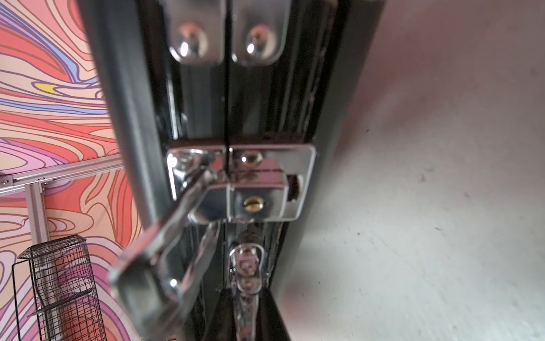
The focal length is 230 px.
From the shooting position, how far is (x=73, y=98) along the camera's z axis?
0.426 metres

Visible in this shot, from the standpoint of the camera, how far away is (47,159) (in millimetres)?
552

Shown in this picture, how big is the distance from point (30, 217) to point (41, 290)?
0.176 meters

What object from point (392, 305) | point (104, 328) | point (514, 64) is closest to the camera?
point (514, 64)

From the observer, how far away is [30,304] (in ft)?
1.541

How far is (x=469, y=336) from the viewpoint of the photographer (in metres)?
0.118

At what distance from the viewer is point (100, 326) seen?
0.516 meters

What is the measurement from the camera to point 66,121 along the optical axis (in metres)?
0.473

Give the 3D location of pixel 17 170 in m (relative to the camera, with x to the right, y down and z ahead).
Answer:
(-0.669, 0.000, 0.526)

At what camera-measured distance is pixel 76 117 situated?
0.479 metres

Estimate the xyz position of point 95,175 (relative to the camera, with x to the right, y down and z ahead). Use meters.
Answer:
(-0.533, 0.014, 0.633)

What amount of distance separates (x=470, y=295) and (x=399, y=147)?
6.7cm

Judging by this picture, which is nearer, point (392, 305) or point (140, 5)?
point (140, 5)

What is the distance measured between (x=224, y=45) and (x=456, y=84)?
0.306 feet

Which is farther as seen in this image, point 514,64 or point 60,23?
point 60,23

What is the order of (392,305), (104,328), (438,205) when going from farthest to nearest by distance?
(104,328), (392,305), (438,205)

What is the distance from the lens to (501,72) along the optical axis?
9.0cm

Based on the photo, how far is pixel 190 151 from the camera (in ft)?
0.241

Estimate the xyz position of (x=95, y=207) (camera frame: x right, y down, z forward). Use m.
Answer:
(-0.509, 0.100, 0.604)

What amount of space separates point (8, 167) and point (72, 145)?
0.502ft

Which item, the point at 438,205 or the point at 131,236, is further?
the point at 131,236

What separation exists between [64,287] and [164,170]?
2.241 ft

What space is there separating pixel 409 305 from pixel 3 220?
838mm
